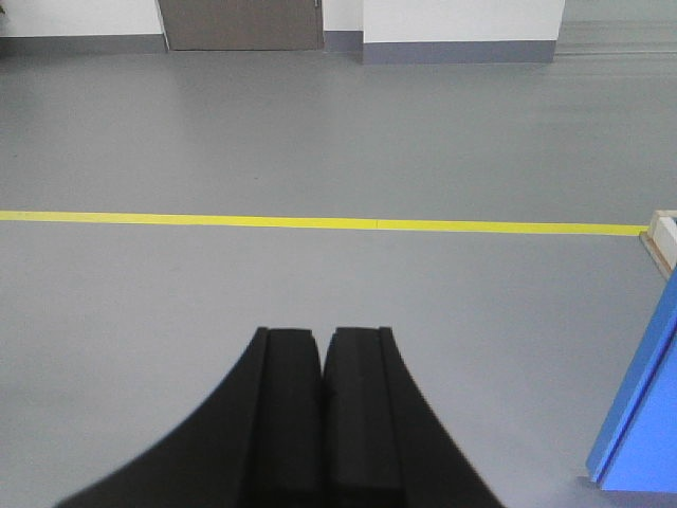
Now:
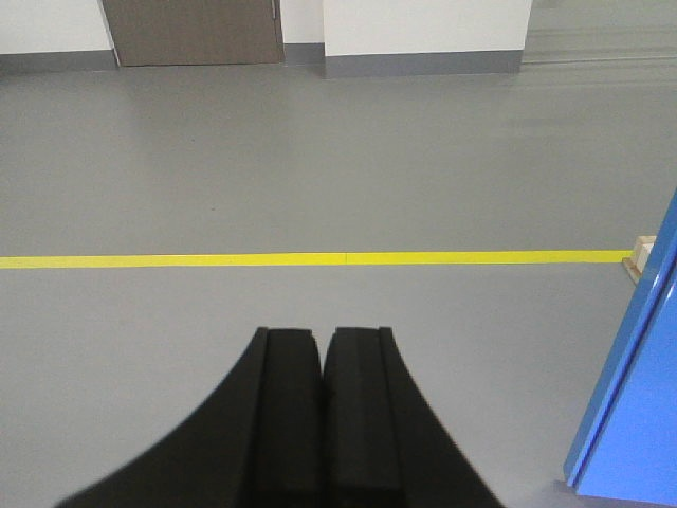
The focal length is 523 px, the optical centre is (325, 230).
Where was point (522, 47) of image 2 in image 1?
[555, 38]
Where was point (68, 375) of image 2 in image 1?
[127, 310]
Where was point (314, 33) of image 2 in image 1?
[354, 21]
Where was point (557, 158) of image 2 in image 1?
[585, 141]
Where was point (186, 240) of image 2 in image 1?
[231, 204]
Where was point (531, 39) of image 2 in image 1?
[565, 31]
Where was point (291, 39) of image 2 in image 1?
[331, 27]
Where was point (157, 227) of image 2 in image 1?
[204, 191]
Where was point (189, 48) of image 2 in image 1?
[234, 34]
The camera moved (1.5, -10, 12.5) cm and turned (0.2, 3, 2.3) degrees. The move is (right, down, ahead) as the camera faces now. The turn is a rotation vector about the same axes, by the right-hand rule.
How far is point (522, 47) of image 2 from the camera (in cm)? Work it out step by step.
Match in image 1: (555, 38)
Lens distortion: small
Without the rotation = (555, 38) rotated by (-0.2, -3, -2.3) degrees = (515, 36)
Shift in y = 36 − 47 = -11 px
Pixels from centre = 36 − 230 = -194 px
Depth = (focal length × move down − pixels from centre × move ahead) ÷ shift = (523 × (-10) − (-194) × 12.5) ÷ (-11) = (-5230 − (-2425)) ÷ (-11) = -2805 ÷ (-11) = 255.0 cm
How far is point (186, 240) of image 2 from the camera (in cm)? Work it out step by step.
Match in image 1: (231, 204)
Lens distortion: small
Without the rotation = (231, 204) rotated by (-0.2, -3, -2.3) degrees = (202, 210)
Shift in y = 210 − 240 = -30 px
Pixels from centre = 210 − 230 = -20 px
Depth = (focal length × move down − pixels from centre × move ahead) ÷ shift = (523 × (-10) − (-20) × 12.5) ÷ (-30) = (-5230 − (-250)) ÷ (-30) = -4980 ÷ (-30) = 166.0 cm
